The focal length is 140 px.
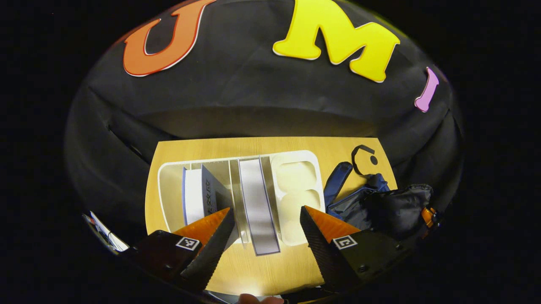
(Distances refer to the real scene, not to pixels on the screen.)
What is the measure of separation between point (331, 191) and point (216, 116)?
45.6 cm

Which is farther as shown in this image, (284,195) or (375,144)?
(375,144)

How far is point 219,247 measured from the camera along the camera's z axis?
0.083 metres

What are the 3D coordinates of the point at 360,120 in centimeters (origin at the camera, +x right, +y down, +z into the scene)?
(35.5, -14.8, 42.4)

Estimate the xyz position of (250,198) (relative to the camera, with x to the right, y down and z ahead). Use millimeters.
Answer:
(-23, 63, 155)

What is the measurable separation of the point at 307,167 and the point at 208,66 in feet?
1.087

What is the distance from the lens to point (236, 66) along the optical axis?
8.96 inches

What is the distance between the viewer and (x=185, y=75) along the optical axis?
217 millimetres

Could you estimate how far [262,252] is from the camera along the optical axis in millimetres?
119

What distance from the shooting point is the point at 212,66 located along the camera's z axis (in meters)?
0.214

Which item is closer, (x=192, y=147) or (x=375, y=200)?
(x=375, y=200)

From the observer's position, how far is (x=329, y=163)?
471 mm

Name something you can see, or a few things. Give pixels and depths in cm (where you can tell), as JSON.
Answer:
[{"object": "schoolbag", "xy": [381, 202]}, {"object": "white bookshelf", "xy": [296, 169], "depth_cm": 25.7}]

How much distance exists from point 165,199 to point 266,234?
221mm

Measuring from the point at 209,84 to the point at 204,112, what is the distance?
108mm

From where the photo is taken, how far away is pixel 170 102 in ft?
0.904

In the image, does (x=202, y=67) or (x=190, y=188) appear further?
(x=202, y=67)

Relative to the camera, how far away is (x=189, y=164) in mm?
223
